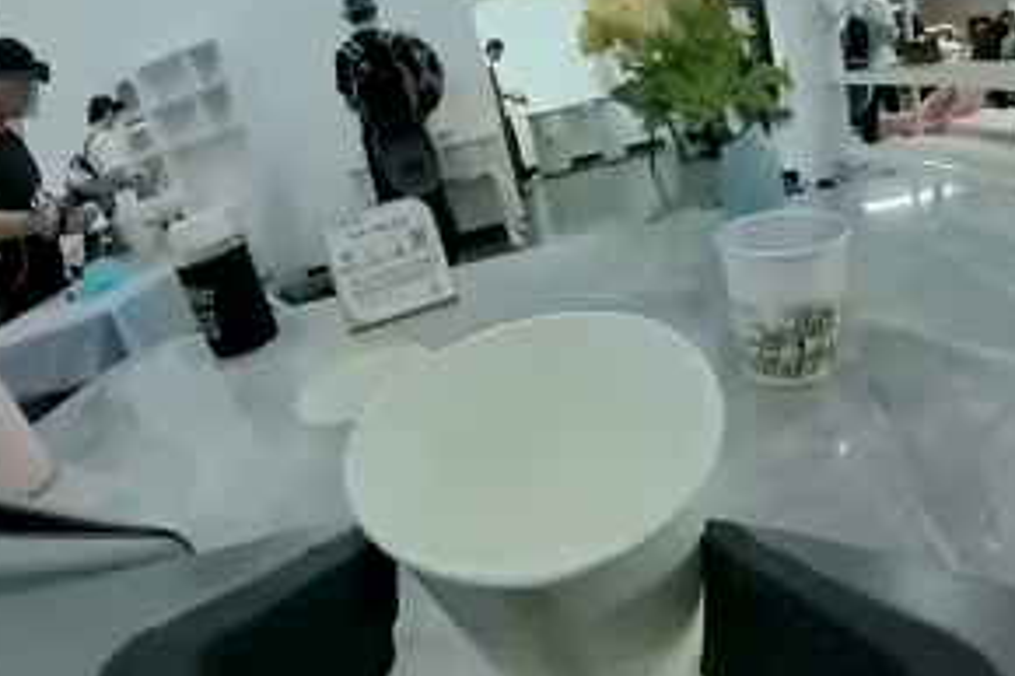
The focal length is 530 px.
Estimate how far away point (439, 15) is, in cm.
336.3
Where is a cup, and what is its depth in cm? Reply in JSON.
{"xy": [785, 260], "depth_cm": 25.3}
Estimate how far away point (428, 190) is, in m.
3.00
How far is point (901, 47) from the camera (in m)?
2.44
